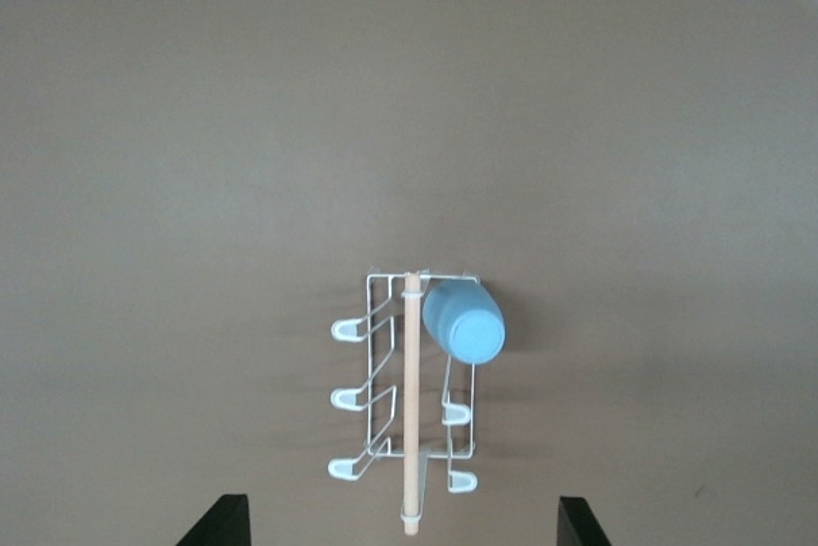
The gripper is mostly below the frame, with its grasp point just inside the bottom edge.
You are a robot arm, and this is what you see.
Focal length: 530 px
What advance is still needed to bring the fingertips level with the cup holder seen at (409, 407)? (in inches) -> 12.4
